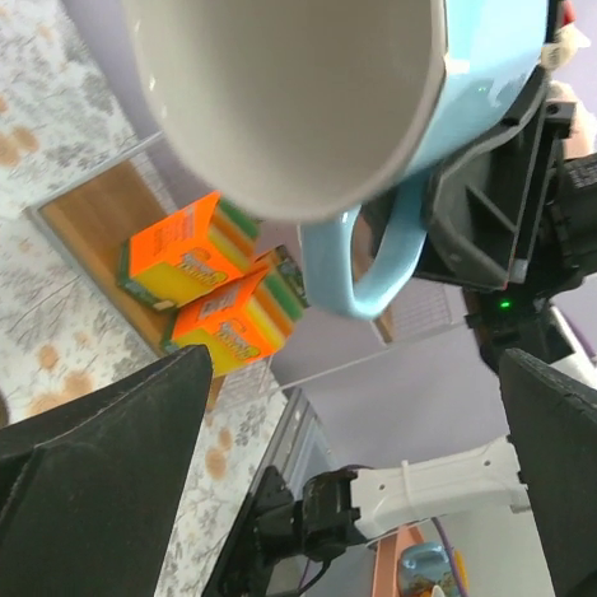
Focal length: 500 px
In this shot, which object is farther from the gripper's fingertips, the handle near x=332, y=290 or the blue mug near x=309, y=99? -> the blue mug
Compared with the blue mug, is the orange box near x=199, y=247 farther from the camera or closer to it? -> farther
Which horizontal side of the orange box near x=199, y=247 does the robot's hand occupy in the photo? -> right
